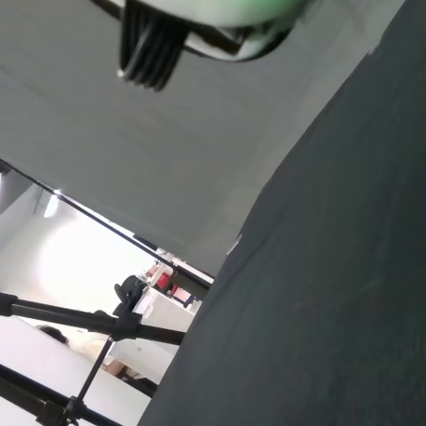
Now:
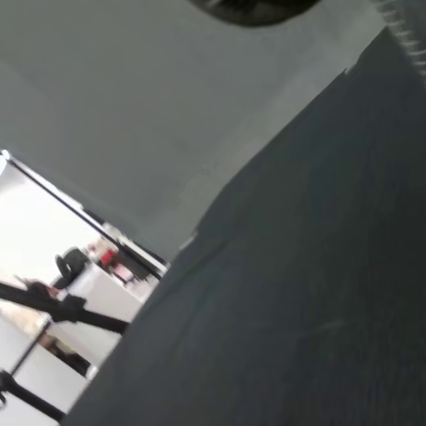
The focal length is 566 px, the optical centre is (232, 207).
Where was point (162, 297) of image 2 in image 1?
[213, 300]
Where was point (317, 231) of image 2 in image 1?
[353, 203]
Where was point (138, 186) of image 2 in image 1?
[182, 204]
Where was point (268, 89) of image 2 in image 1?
[297, 90]
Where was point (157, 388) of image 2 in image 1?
[214, 382]
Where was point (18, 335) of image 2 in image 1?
[84, 362]
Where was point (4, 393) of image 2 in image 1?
[77, 420]
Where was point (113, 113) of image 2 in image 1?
[150, 136]
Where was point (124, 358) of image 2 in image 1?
[183, 364]
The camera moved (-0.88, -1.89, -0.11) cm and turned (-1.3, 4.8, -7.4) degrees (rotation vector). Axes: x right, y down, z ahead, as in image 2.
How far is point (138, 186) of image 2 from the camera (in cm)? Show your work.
Match in image 1: (182, 204)
Lens distortion: small
Corrected for the turn = (182, 204) rotated by (1.3, -4.8, 7.4) degrees = (135, 182)
Disparity in y = 182 - 186 = -4 px, too small to triangulate
Depth by eye ≈ 217.6 cm
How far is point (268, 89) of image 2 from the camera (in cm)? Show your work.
Match in image 1: (297, 90)
Lens distortion: small
Corrected for the turn = (297, 90) rotated by (1.3, -4.8, 7.4) degrees = (265, 84)
Disparity in y = 84 - 89 = -5 px, too small to triangulate
Depth by eye ≈ 180.6 cm
